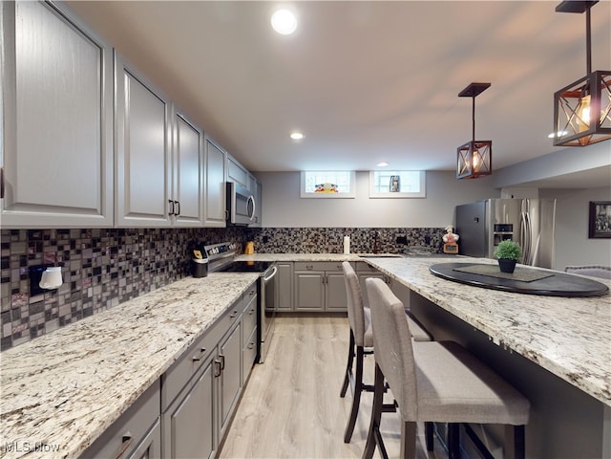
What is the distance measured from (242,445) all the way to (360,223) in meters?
3.38

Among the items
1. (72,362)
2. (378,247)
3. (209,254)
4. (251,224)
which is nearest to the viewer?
(72,362)

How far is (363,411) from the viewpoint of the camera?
6.01 feet

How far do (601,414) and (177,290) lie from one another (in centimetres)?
209

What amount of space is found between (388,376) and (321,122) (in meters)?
2.01

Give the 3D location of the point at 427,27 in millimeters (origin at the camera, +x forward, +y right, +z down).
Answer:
(1167, 580, -962)

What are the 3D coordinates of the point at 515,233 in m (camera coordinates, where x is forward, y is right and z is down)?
(3.42, 2.92, 0.06)

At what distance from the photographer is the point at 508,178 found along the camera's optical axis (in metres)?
3.91

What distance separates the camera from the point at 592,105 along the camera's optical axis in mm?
1001

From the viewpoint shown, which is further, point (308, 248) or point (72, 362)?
point (308, 248)

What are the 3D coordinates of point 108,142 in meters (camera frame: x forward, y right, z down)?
(1.02, -0.82, -0.36)

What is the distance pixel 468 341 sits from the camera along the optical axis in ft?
4.58

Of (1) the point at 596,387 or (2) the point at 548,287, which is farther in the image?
(2) the point at 548,287

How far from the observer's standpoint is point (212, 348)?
1304mm

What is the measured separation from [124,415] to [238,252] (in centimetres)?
324

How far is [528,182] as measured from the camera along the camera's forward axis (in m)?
3.57

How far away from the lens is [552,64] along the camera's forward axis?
4.68ft

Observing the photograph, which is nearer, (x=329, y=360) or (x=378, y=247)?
(x=329, y=360)

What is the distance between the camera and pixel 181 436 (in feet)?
3.30

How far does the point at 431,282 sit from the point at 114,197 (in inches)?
63.0

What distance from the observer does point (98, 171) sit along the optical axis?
982mm

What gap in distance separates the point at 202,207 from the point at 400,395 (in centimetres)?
178

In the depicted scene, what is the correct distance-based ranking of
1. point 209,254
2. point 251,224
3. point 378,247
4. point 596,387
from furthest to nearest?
1. point 378,247
2. point 251,224
3. point 209,254
4. point 596,387
